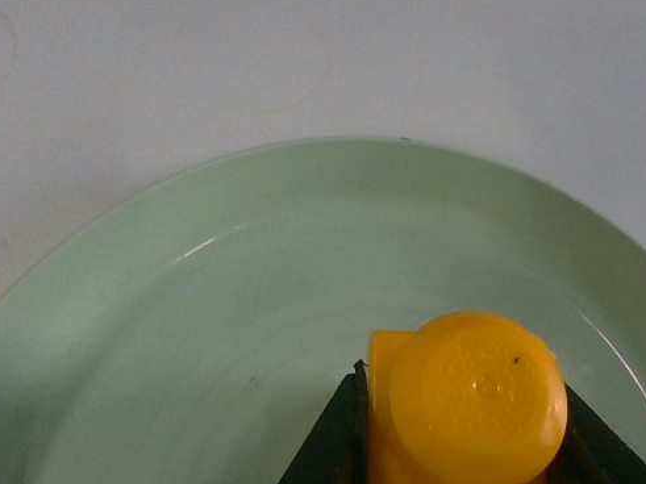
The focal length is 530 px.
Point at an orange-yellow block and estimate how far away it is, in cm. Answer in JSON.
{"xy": [467, 389], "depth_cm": 7.2}
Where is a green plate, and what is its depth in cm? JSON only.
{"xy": [151, 376], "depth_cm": 12.2}
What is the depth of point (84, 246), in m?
0.119
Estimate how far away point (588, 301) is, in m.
0.144
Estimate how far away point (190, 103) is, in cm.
16.4
